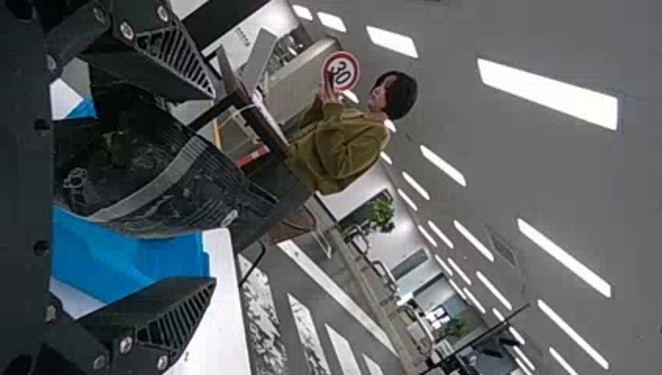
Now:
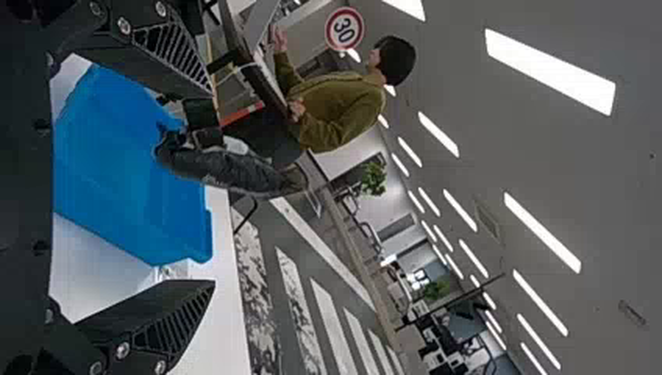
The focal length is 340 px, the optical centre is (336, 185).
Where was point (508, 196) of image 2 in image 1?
[521, 221]
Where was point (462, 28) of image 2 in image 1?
[455, 61]
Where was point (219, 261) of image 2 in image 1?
[220, 306]
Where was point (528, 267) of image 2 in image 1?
[553, 296]
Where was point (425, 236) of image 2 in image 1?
[440, 271]
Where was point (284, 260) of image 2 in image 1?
[297, 306]
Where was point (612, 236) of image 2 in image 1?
[640, 255]
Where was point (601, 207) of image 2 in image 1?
[623, 224]
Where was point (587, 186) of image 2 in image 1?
[604, 204]
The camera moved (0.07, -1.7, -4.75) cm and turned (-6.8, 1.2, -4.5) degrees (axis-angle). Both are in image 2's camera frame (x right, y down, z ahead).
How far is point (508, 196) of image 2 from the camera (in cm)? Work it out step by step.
Same point in image 1: (521, 221)
Lens distortion: small
With the camera's turn undone = (521, 221) rotated by (6.8, -1.2, 4.5) degrees = (509, 194)
Disparity in y = 194 - 196 = -2 px, too small to triangulate
Estimated depth ~ 442.4 cm
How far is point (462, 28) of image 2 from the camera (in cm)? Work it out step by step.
Same point in image 1: (455, 61)
Lens distortion: small
With the camera's turn undone = (455, 61) rotated by (6.8, -1.2, 4.5) degrees = (464, 24)
Disparity in y = 24 - 28 = -4 px, too small to triangulate
Estimated depth ~ 353.5 cm
